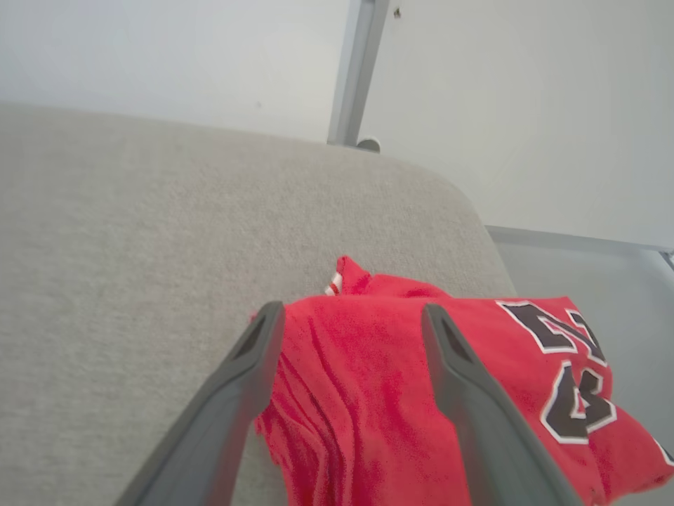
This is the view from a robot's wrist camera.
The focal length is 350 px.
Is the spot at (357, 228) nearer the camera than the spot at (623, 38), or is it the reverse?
The spot at (357, 228).

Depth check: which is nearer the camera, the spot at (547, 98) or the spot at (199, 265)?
The spot at (199, 265).

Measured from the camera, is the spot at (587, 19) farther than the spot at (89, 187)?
Yep.

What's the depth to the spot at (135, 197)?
254 millimetres.

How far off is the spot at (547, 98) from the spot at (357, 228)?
494 millimetres.

